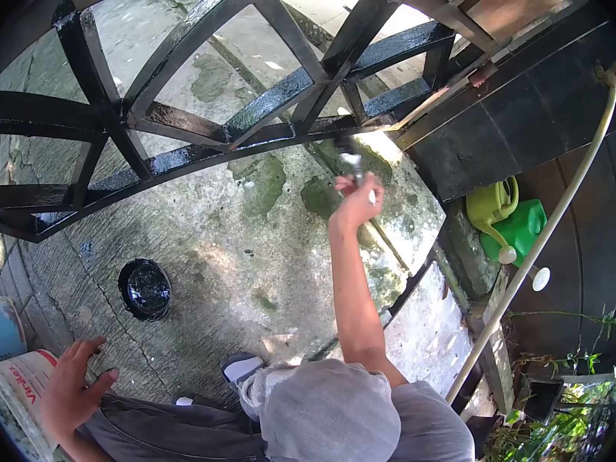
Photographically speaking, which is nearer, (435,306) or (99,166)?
(99,166)

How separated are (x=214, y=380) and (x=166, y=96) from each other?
2.555 ft

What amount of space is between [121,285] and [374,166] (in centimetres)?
69.2

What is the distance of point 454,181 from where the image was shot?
1.891ft

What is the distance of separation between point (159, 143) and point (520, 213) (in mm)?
1135

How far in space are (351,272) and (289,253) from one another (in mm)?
181

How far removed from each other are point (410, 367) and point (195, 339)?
0.687 metres

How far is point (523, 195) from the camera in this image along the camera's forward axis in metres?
0.724

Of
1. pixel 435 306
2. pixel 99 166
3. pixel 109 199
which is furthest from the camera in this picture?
pixel 435 306

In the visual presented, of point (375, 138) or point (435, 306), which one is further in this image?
point (435, 306)

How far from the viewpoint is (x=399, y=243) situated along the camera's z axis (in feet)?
1.885

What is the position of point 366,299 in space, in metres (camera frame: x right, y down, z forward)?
(0.103, 0.120, 0.394)

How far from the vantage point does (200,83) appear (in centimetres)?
51.0

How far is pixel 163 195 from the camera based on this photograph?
0.495 metres

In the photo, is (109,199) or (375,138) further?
(375,138)

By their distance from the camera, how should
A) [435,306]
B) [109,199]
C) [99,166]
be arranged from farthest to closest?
[435,306] → [99,166] → [109,199]

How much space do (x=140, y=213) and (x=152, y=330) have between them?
0.970 ft

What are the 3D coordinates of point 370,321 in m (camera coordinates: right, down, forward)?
(0.110, 0.159, 0.383)

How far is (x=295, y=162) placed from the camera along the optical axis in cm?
53.4

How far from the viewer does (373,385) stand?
157 millimetres

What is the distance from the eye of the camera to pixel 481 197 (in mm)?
640

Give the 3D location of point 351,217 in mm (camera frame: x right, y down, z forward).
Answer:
(75, -24, 401)

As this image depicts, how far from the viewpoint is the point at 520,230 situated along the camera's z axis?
21.78 inches
